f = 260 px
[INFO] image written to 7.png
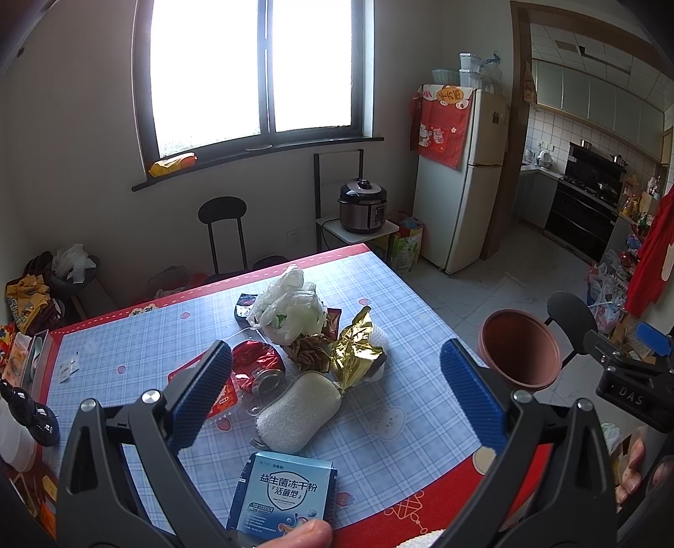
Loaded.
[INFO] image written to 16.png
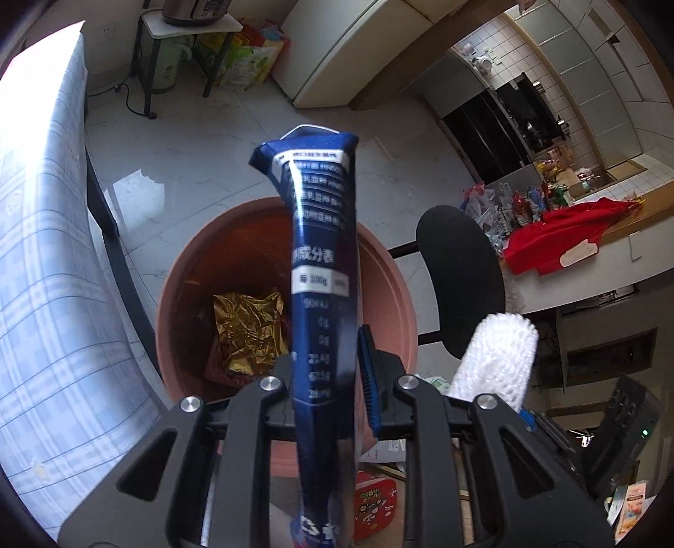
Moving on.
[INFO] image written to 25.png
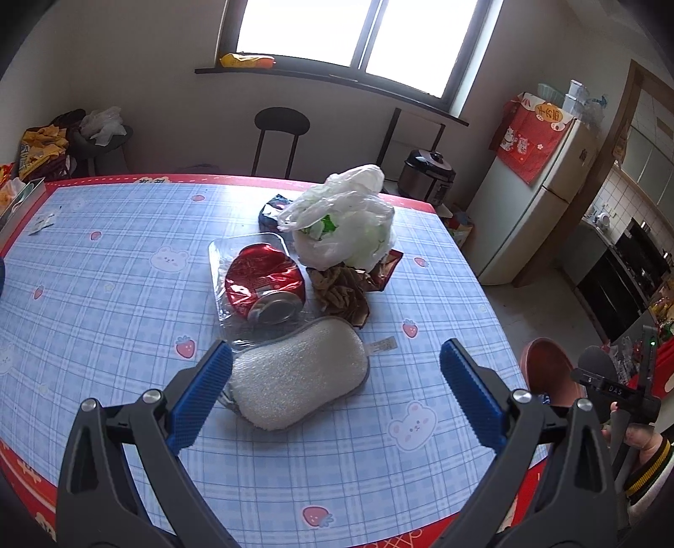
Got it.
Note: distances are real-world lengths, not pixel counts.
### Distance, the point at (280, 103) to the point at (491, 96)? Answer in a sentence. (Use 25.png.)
From the point at (280, 103) to the point at (491, 96) it is 134.1 centimeters.

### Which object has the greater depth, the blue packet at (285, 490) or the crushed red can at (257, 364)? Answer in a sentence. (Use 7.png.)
Looking at the blue packet at (285, 490) and the crushed red can at (257, 364), the one further back is the crushed red can.

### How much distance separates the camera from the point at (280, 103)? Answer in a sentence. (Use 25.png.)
From the lens, the point at (280, 103) is about 104.2 centimeters away.

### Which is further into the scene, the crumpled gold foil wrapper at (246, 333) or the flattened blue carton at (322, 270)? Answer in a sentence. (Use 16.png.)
Of the pair the crumpled gold foil wrapper at (246, 333) and the flattened blue carton at (322, 270), the one farther out is the crumpled gold foil wrapper.

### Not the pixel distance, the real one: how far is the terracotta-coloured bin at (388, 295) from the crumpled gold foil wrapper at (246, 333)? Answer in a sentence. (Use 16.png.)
The crumpled gold foil wrapper at (246, 333) lies at a distance from the terracotta-coloured bin at (388, 295) of about 22.5 centimeters.

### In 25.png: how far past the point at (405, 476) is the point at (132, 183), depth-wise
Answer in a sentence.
Relative to the point at (405, 476), the point at (132, 183) is further back by 22.4 centimeters.

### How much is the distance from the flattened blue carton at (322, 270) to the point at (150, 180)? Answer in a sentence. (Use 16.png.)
The point at (150, 180) lies at a distance from the flattened blue carton at (322, 270) of about 104.2 centimeters.

